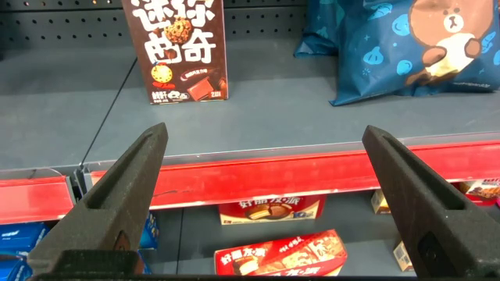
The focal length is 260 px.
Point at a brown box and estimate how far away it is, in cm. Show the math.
Location: (176, 26)
Edges: (136, 52), (224, 47)
Size in the image = √((224 − 136)² + (52 − 47)²) = 88 px
Actual size ≈ 9.4 cm
Depth = focal length × actual size / size in the image = 260 × 9.4 / 88 = 27.8 cm
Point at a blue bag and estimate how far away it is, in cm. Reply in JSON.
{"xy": [419, 48], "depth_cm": 26.1}
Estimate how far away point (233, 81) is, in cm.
34.8
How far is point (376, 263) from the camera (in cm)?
58.8
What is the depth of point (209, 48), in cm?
27.9
